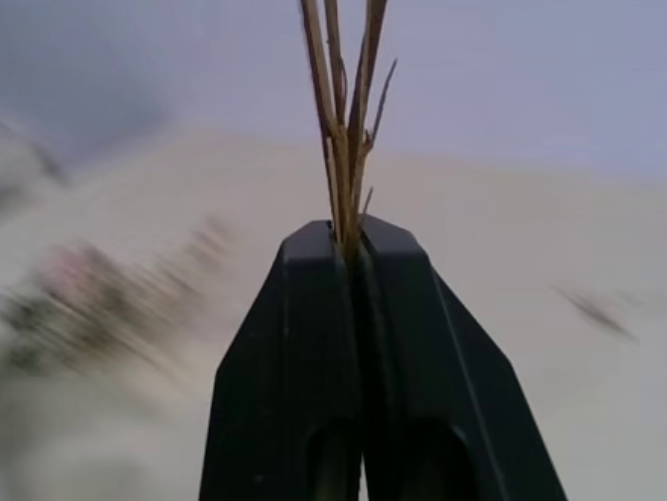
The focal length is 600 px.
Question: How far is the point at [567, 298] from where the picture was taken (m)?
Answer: Approx. 0.441 m.

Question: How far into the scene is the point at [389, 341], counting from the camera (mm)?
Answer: Approx. 68 mm.

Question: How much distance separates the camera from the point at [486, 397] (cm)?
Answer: Approx. 6.6 cm.

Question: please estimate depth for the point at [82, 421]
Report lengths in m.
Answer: Approx. 0.411 m.

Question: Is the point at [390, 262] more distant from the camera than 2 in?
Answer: Yes.

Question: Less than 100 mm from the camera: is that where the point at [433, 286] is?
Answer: Yes.

